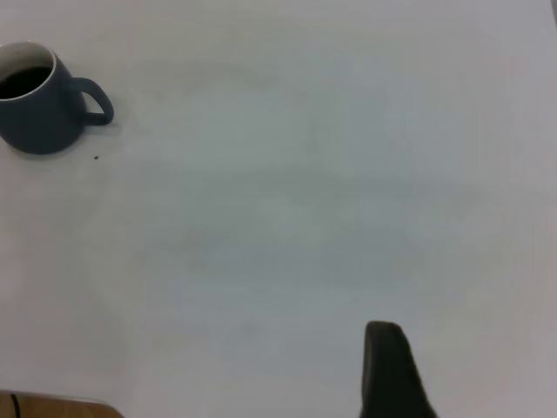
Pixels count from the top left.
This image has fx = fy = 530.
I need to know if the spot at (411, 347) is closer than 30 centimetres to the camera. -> No
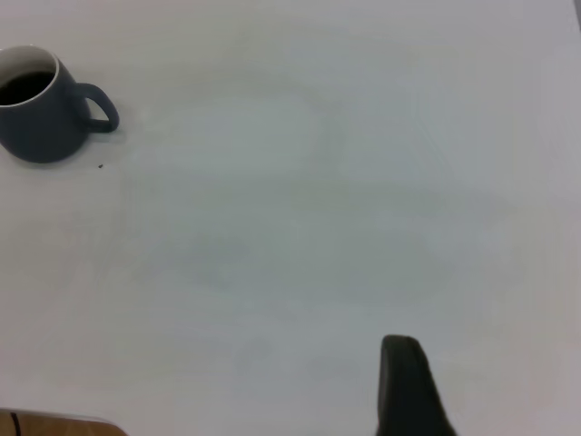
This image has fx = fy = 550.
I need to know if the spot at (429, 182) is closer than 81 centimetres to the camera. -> Yes
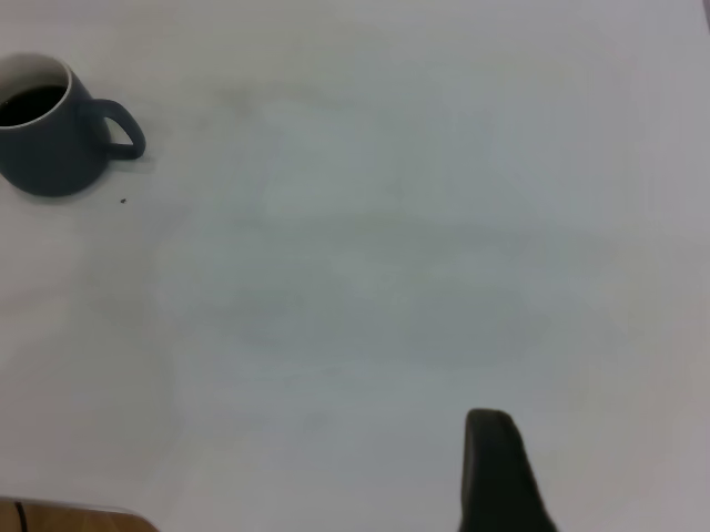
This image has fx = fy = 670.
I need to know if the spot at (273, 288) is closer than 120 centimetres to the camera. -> Yes
